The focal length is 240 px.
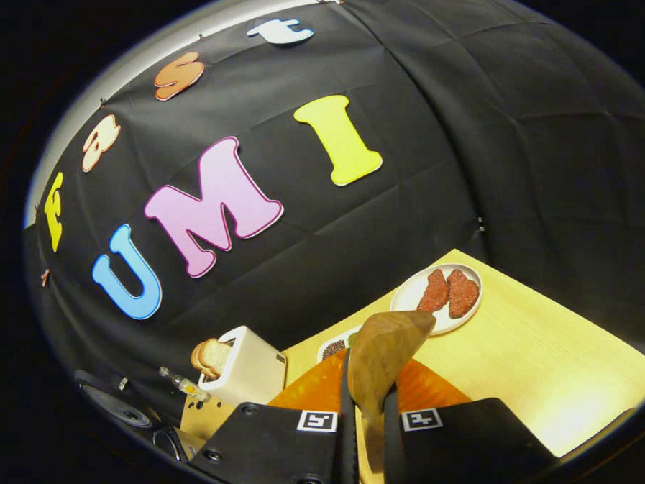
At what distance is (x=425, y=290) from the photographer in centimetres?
45.9

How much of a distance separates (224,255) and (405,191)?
567 millimetres

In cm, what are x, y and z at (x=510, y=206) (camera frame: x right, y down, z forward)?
(60.5, -14.0, 56.7)

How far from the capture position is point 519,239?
590 millimetres

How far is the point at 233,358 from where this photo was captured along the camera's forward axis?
0.389 metres

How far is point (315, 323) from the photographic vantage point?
0.680 metres

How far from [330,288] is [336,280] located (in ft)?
0.109

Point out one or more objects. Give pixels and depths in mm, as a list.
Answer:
- white chopstick holder [249, 372]: 392 mm
- wooden spoon [382, 354]: 85 mm

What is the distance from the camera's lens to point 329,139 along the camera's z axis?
594 mm

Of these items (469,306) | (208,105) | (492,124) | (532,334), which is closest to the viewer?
(532,334)

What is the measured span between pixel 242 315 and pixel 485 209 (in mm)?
907

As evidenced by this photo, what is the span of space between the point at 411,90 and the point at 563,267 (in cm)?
87.9

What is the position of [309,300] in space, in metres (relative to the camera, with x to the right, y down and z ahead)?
(-0.042, 0.193, 0.665)

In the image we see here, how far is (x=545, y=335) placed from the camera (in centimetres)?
18.9

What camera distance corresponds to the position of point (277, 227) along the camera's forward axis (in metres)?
0.617

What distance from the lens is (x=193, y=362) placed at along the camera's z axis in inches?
14.22

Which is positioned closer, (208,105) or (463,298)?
(463,298)

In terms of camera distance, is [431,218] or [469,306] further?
[431,218]
